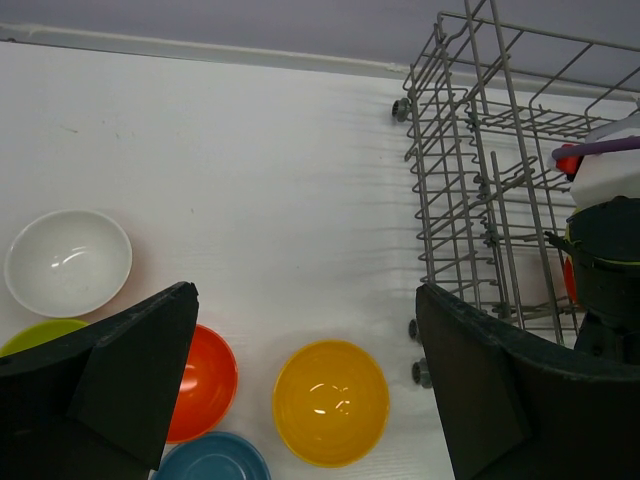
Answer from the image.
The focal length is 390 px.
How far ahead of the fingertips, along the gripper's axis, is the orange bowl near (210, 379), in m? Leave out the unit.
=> 0.070
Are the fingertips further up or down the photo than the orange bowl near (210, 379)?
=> Up.
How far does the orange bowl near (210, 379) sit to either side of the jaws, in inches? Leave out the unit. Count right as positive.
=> -4.5
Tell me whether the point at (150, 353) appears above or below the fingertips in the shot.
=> Below.
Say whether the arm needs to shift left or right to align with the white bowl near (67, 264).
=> left
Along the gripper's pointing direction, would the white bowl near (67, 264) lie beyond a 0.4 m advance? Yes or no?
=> No.
